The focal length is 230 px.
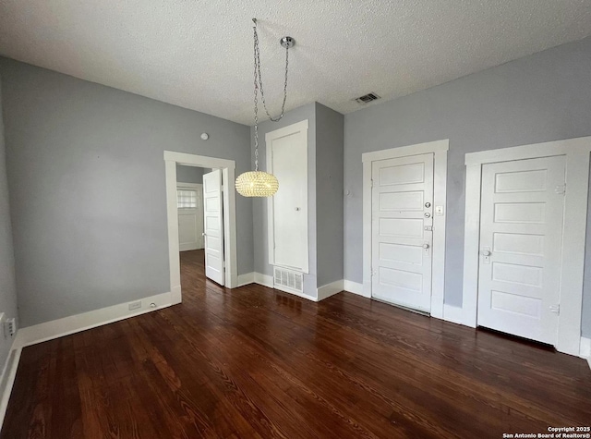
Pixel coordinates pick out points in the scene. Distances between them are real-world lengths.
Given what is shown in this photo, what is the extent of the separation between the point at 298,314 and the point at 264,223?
1740mm

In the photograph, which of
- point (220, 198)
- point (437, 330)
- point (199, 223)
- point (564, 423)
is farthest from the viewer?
point (199, 223)

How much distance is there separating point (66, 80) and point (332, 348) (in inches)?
157

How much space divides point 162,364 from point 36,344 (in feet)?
4.87

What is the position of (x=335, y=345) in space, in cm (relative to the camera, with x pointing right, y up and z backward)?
(40, -126, -235)

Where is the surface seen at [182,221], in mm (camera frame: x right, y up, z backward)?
(-3742, -61, -7742)

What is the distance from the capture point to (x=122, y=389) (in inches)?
70.4

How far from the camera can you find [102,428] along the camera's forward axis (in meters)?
1.47

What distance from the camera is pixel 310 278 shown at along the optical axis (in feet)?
11.5

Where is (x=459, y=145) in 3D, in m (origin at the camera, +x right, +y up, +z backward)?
(1.92, 0.86, -2.74)

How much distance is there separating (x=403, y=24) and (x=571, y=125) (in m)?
1.81

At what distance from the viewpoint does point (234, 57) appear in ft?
7.55

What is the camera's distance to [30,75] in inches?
93.0

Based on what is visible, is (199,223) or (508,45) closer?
(508,45)

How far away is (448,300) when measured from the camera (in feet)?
9.39

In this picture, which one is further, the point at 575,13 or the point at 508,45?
the point at 508,45

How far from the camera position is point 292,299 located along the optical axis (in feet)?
11.6

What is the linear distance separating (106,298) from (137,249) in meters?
0.64

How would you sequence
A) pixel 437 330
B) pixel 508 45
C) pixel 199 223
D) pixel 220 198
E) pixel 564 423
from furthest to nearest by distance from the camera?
pixel 199 223 > pixel 220 198 > pixel 437 330 > pixel 508 45 > pixel 564 423

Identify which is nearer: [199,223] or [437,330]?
[437,330]

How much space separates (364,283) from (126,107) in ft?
13.3

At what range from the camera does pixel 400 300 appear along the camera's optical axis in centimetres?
328

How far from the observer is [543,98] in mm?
2252
